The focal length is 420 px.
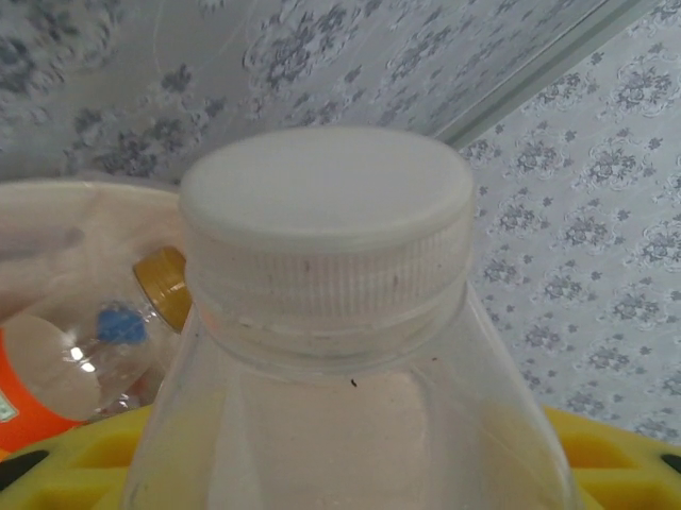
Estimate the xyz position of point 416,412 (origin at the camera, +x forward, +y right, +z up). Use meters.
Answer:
(0.085, 0.015, -0.032)

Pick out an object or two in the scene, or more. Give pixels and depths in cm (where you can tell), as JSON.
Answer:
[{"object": "orange-labelled bottle", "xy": [42, 394], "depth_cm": 17.2}, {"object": "white cap", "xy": [330, 202]}, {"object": "bin", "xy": [64, 197], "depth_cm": 15.4}]

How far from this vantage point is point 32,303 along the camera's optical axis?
203mm

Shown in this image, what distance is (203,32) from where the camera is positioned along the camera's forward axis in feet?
0.465

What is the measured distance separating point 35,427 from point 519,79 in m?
0.540

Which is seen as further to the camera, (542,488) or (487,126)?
(487,126)

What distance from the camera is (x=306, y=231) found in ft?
0.298

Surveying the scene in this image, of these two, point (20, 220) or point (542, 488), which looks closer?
point (542, 488)

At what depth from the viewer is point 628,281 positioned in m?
0.525

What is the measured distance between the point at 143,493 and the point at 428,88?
0.357 metres

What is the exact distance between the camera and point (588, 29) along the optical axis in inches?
17.31

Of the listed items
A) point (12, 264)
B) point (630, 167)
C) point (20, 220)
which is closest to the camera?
point (20, 220)

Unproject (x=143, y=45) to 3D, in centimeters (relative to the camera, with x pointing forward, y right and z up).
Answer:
(13.1, -6.4, 6.7)

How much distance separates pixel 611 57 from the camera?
46.0 centimetres

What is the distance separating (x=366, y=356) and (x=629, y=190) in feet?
1.740

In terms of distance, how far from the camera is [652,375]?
0.545 m

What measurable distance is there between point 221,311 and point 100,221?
11.5 centimetres

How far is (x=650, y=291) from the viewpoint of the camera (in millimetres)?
514
